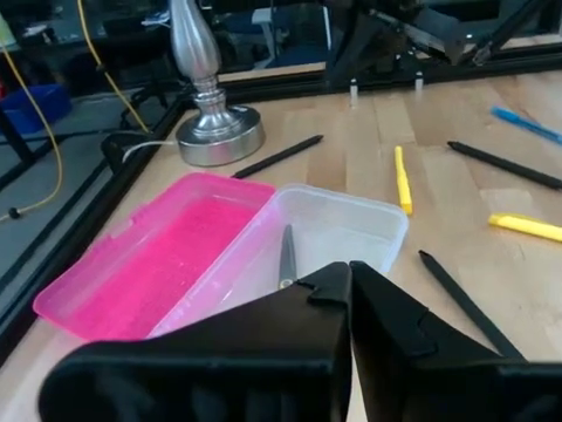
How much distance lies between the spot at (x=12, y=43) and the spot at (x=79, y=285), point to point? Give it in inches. 88.6
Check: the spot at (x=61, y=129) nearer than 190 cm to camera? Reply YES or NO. NO.
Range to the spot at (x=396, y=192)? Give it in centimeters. 41.6
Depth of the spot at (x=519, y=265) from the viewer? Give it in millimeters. 309
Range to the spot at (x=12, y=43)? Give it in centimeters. 202.2
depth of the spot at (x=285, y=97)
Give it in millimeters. 683
